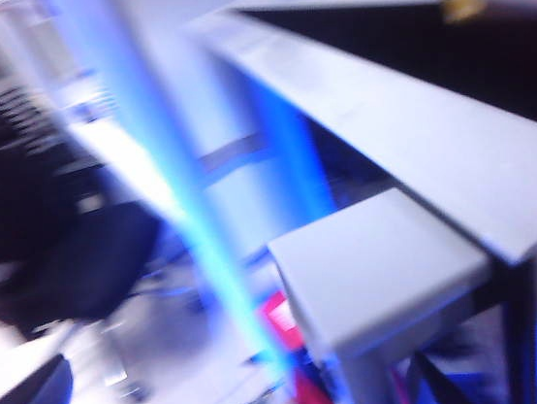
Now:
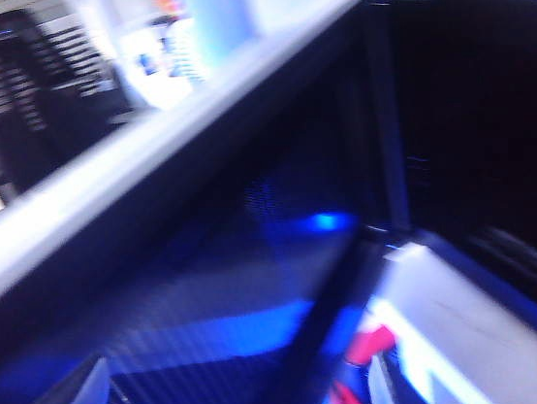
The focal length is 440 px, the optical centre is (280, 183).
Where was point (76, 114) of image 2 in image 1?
[23, 170]
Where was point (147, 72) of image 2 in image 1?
[89, 119]
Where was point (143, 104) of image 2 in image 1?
[89, 151]
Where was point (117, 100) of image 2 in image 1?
[67, 153]
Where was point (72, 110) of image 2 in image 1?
[18, 167]
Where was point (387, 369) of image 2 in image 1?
on the gripper
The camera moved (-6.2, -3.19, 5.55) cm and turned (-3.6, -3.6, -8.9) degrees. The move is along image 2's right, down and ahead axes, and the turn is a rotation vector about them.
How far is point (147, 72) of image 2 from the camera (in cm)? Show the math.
In image 1: (89, 119)
Lens distortion: small
Corrected for the turn = (89, 119) rotated by (3.6, 3.6, 8.9) degrees = (133, 66)
Parallax in x = 133 - 147 = -14 px
Pixels from centre = 133 - 280 = -147 px
Depth = (focal length * move right - pixels from centre * move ahead) / parallax = (440 * (-6.2) - (-147) * 5.55) / (-14) = (-2728 - (-815.85)) / (-14) = -1912.15 / (-14) = 136.6 cm
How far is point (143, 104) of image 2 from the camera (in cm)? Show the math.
In image 1: (89, 151)
Lens distortion: small
Corrected for the turn = (89, 151) rotated by (3.6, 3.6, 8.9) degrees = (129, 98)
Parallax in x = 129 - 143 = -14 px
Pixels from centre = 129 - 280 = -151 px
Depth = (focal length * move right - pixels from centre * move ahead) / parallax = (440 * (-6.2) - (-151) * 5.55) / (-14) = (-2728 - (-838.05)) / (-14) = -1889.95 / (-14) = 135.0 cm
